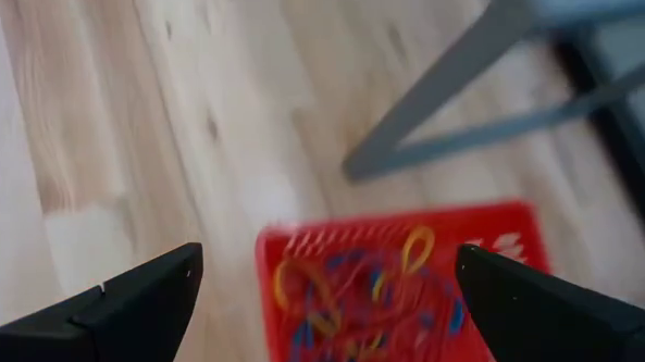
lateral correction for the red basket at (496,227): right
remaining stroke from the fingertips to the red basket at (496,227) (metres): 0.088
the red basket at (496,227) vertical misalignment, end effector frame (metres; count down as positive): 0.032
